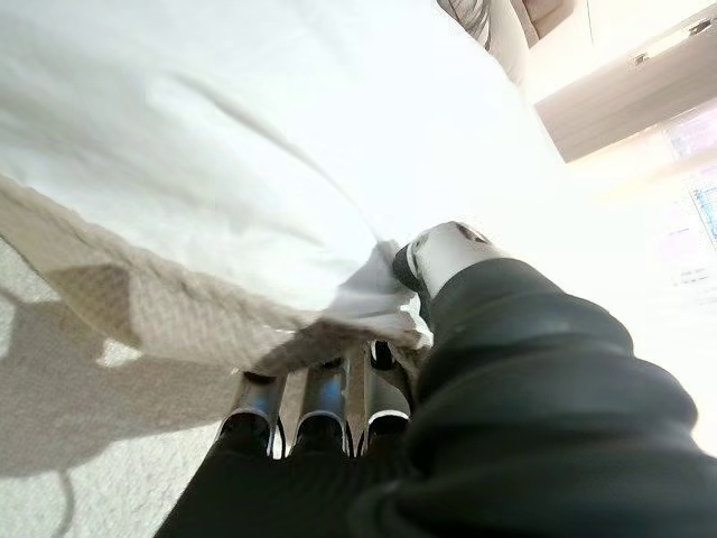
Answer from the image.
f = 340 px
The point at x=623, y=222 — depth?
A. 6.4 ft
B. 4.2 ft
A. 6.4 ft
